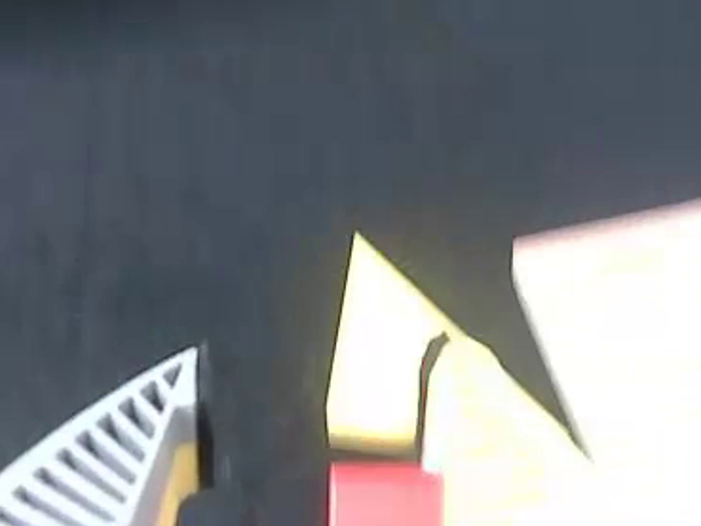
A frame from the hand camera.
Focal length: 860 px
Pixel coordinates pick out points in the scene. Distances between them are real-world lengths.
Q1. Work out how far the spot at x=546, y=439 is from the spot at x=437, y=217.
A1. 8.7 inches

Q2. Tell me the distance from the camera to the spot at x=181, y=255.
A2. 12.7 inches

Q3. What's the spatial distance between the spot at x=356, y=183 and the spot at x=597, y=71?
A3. 4.3 inches

